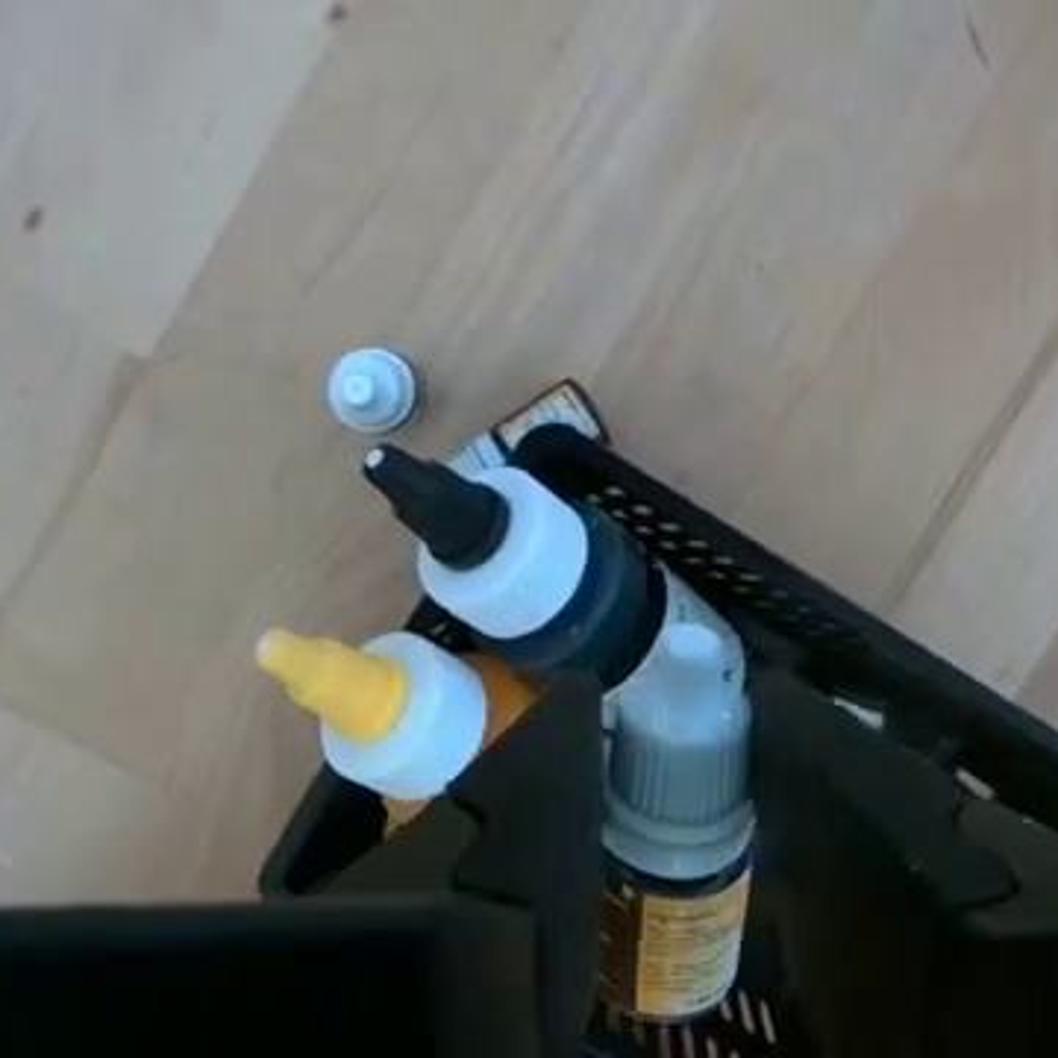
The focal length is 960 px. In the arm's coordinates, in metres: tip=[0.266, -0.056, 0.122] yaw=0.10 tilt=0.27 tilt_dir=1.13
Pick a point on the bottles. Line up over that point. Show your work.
Bottles: pixel (474, 589)
Going straight down, the gripper lands at: (672, 705)
Gap right in the picture: about -0.021 m
Gap up in the picture: about 0.007 m
Picture right, in the arm's axes = (cos(yaw), sin(yaw)) = (cos(0.10), sin(0.10)) = (0.995, 0.100)
Picture up, in the arm's axes = (-sin(yaw), cos(yaw)) = (-0.100, 0.995)
Move = gap right * picture right + gap up * picture up = -0.021 * (0.995, 0.100) + 0.007 * (-0.100, 0.995) = (-0.022, 0.005) m
New position = tip + move = (0.266, -0.056) + (-0.022, 0.005) = (0.244, -0.051) m
Distance to move = sqrt((-0.022)^2 + 0.005^2) = 0.023 m
Lined up already (within 0.02 m)? 0.023 >= 0.02, so no
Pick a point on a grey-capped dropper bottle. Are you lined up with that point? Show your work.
Grey-capped dropper bottle: pixel (671, 809)
Going straight down, the gripper lands at: (672, 705)
Gap right in the picture: about -0.003 m
Gap up in the picture: about -0.005 m
Picture right, in the arm's axes = (cos(yaw), sin(yaw)) = (cos(0.10), sin(0.10)) = (0.995, 0.100)
Picture up, in the arm's axes = (-sin(yaw), cos(yaw)) = (-0.100, 0.995)
Move = gap right * picture right + gap up * picture up = -0.003 * (0.995, 0.100) + (-0.005) * (-0.100, 0.995) = (-0.002, -0.005) m
New position = tip + move = (0.266, -0.056) + (-0.002, -0.005) = (0.264, -0.061) m
Distance to move = sqrt((-0.002)^2 + (-0.005)^2) = 0.005 m
Lined up (within 0.02 m)? 0.005 < 0.02, so yes
